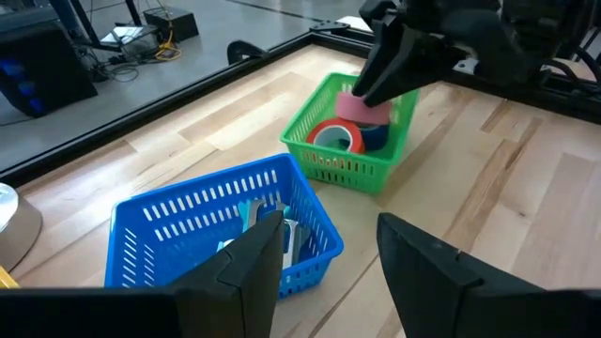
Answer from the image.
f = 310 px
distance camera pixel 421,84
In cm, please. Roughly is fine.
29 cm.

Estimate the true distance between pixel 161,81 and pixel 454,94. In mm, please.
2498 mm.

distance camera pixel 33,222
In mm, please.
293 mm.

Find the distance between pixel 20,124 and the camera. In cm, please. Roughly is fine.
208 cm.

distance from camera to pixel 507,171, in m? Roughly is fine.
0.32 m.

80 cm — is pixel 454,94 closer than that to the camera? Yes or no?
Yes.

